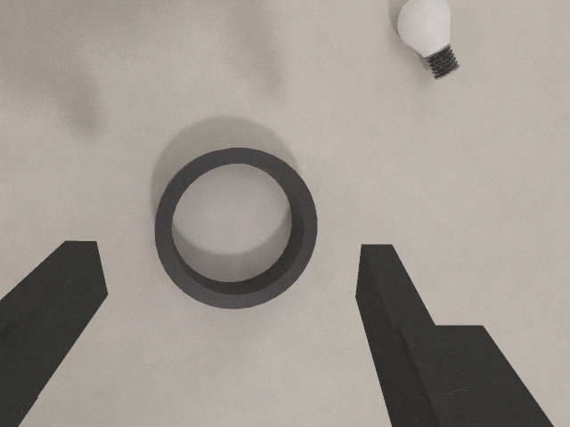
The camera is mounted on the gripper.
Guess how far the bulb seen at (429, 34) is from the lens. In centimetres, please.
22.9
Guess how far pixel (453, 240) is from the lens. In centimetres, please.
28.8
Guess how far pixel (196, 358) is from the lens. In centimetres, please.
24.2
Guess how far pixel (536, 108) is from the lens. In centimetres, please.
29.3
